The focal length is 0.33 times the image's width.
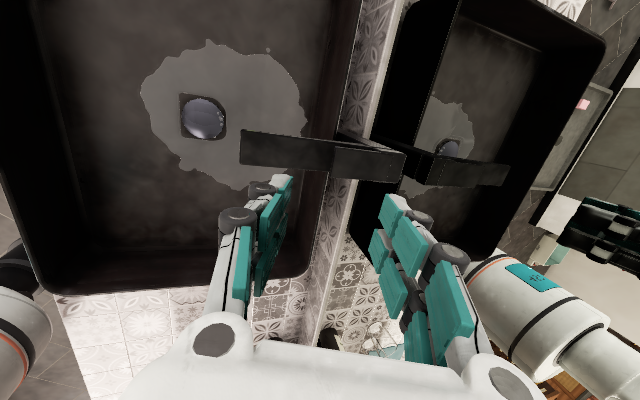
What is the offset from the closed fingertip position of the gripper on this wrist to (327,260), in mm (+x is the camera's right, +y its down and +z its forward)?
(10, 129, 407)

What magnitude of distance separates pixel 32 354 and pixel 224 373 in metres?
0.763

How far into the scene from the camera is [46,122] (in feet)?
1.041

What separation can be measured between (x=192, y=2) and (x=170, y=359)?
45.2 cm

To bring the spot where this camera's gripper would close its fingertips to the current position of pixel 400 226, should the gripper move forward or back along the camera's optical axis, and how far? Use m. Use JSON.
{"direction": "back", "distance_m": 0.025}

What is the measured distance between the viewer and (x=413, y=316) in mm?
102

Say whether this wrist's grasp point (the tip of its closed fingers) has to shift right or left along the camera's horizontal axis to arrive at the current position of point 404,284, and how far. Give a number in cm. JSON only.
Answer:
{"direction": "right", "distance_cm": 3.4}

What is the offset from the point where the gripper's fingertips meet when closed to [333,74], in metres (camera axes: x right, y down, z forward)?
(0.013, -0.218, 0.215)

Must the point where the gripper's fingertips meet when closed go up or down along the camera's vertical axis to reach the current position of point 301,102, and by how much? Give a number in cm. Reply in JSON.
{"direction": "up", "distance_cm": 20.1}

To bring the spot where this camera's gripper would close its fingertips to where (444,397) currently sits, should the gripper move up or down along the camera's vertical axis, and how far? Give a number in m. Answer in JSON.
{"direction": "down", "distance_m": 0.019}

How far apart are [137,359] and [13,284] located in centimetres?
33.5

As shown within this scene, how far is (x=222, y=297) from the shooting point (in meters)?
0.061

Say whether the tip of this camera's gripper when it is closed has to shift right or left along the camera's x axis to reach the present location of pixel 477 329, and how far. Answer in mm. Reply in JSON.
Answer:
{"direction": "right", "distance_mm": 36}

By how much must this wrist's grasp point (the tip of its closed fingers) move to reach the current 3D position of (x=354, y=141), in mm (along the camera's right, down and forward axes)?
(42, -103, 186)

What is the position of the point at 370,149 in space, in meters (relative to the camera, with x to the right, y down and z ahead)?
(0.065, -0.065, 0.294)

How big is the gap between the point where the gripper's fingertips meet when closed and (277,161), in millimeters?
144

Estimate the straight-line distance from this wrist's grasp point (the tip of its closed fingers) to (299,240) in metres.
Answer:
0.381

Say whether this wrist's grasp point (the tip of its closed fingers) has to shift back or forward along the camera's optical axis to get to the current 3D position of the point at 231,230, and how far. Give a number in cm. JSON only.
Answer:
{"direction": "back", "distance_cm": 6.0}

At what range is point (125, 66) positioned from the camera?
0.335m

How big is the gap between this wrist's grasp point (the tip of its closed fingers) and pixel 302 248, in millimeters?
359
